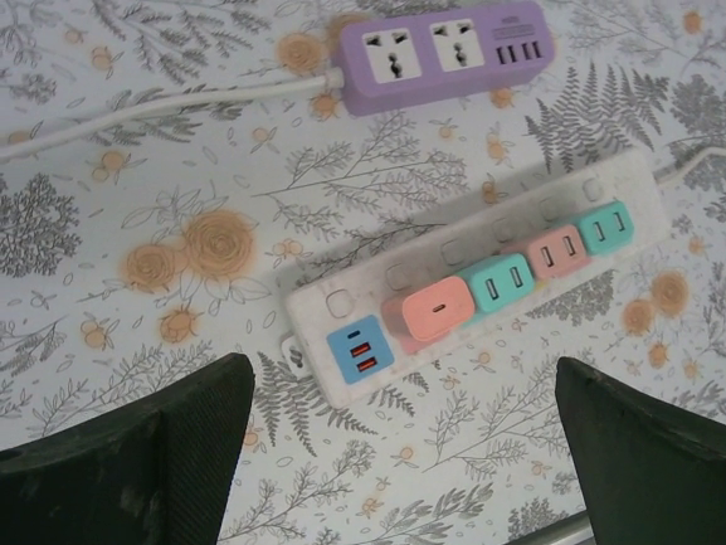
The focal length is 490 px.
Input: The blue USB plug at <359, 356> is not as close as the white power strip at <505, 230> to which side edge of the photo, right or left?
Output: right
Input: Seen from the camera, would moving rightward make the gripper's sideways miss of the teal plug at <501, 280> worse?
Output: no
